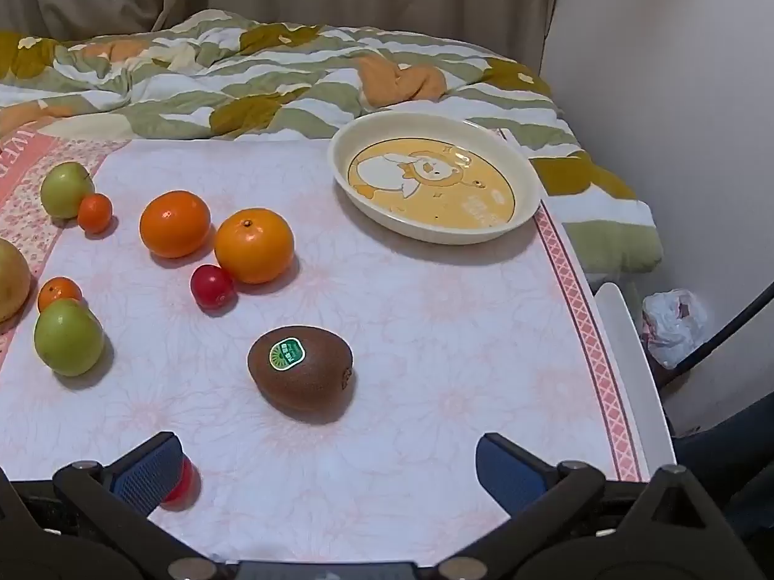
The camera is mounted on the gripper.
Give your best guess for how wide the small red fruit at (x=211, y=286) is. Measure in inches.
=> About 1.2 in.
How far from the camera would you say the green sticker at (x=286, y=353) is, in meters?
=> 0.266 m, roughly.
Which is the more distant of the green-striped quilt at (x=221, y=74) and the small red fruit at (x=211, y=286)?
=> the green-striped quilt
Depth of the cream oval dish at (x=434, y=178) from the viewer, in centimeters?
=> Maybe 42.5 cm.
